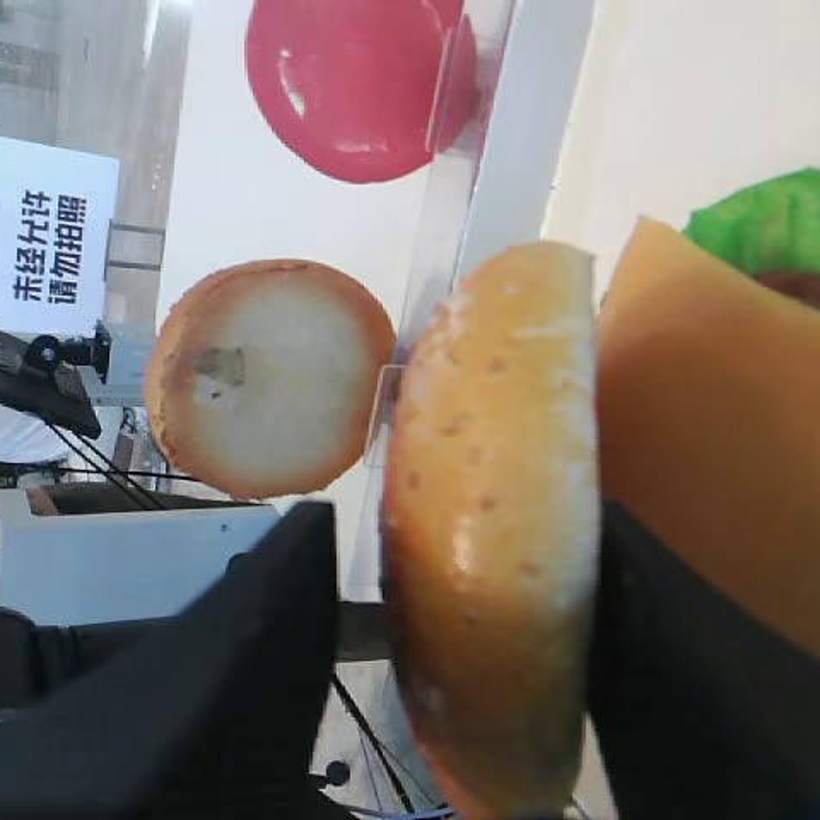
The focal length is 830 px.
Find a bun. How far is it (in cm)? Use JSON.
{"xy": [272, 354], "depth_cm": 30.6}
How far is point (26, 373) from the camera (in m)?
1.080
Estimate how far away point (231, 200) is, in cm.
54.2
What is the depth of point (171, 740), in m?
0.062
